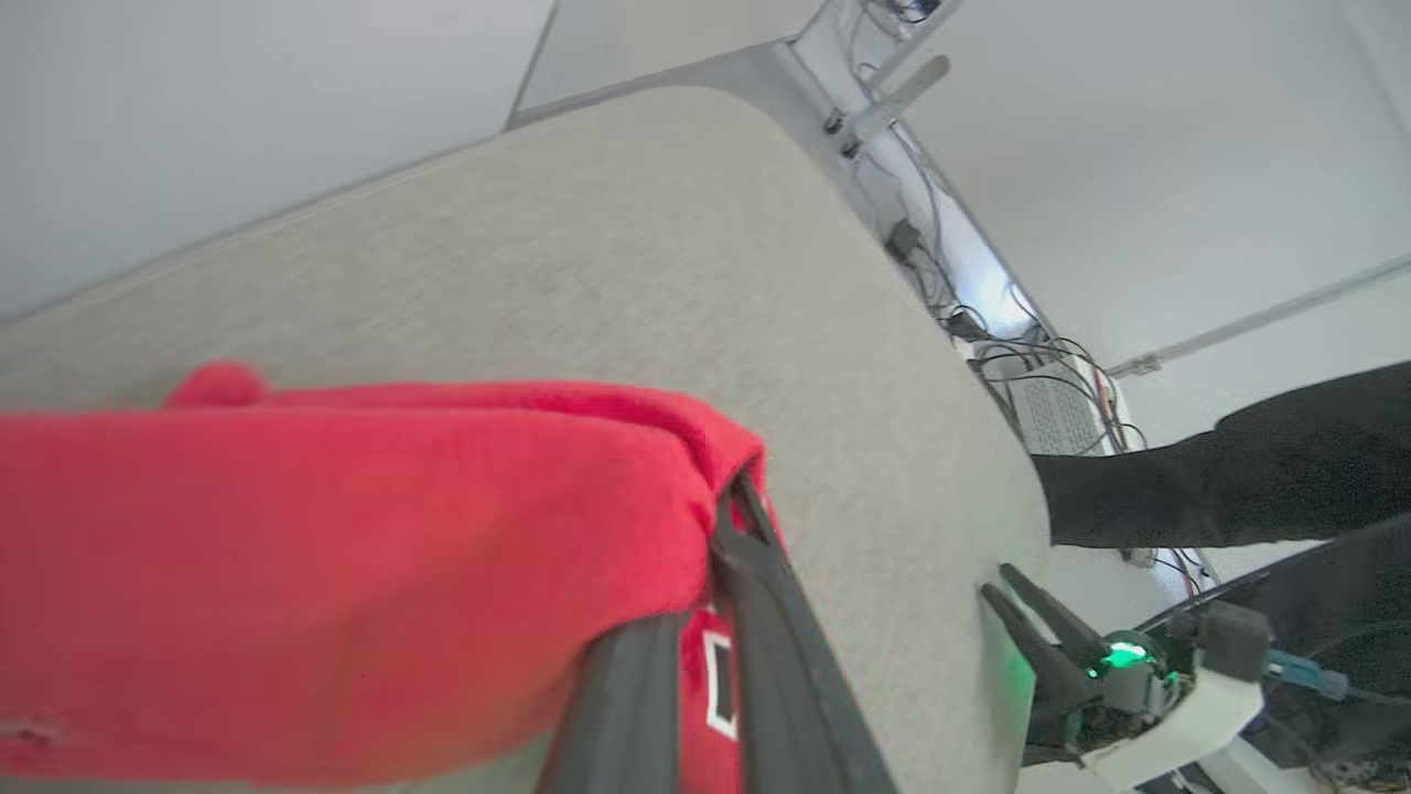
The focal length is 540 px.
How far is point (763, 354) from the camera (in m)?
0.332
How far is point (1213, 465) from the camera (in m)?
0.734
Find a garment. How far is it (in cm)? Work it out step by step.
Position in the image: (1295, 475)
Opposite edges: (1223, 419), (1254, 543)
Size in pixels = √((1254 − 1223)² + (543 − 419)²) = 128 px
True size ≈ 17.2 cm
Depth = focal length × true size ÷ size in pixels = 540 × 17.2 ÷ 128 = 72.6 cm
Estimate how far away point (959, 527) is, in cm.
40.2
